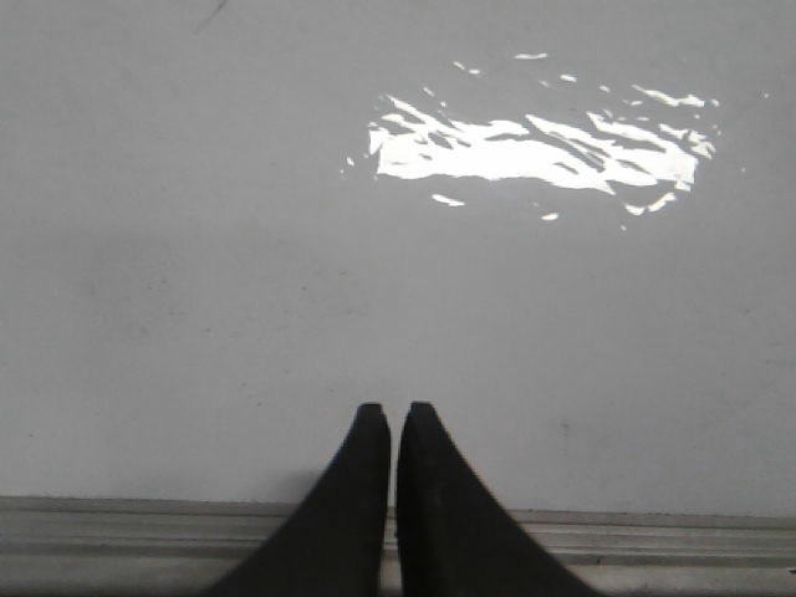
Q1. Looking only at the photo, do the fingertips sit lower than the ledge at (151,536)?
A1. No

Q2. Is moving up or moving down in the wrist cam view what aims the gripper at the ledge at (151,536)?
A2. Down

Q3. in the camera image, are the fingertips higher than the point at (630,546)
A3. Yes

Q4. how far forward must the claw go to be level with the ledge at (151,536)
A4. 10 mm

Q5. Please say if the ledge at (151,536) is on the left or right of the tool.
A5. Left

